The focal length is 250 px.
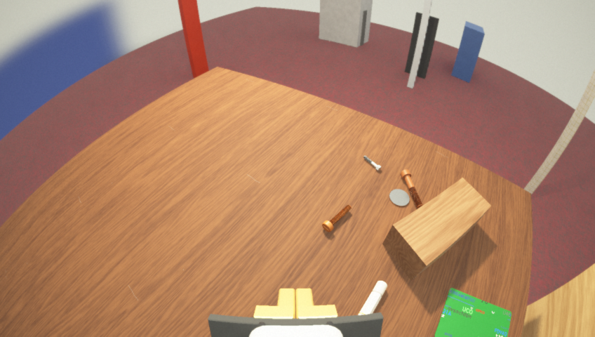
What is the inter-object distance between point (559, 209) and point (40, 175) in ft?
13.41

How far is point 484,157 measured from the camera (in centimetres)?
146.3

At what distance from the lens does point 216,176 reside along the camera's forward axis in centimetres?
30.2

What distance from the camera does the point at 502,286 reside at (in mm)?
187

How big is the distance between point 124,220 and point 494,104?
9.706ft

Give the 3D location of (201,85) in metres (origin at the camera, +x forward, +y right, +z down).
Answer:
(0.479, -0.198, -0.172)

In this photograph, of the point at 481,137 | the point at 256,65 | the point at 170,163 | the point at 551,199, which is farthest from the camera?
the point at 256,65

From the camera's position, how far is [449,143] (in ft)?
5.12

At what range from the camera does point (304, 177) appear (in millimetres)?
300

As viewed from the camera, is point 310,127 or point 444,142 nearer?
point 310,127

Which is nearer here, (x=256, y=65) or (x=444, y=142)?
(x=444, y=142)

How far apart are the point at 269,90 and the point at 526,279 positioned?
49.0 centimetres

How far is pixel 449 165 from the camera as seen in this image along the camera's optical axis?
0.31m

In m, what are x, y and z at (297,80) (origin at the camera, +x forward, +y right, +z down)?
(2.161, 0.003, -0.783)

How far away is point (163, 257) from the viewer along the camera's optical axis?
0.734 ft

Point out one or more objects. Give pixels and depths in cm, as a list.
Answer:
- block (435,227): 20.6 cm
- coin (399,197): 27.4 cm
- card (471,317): 17.1 cm
- bolt (335,219): 24.9 cm

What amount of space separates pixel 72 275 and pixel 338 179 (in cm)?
34.5

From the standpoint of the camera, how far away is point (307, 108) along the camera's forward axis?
1.330ft
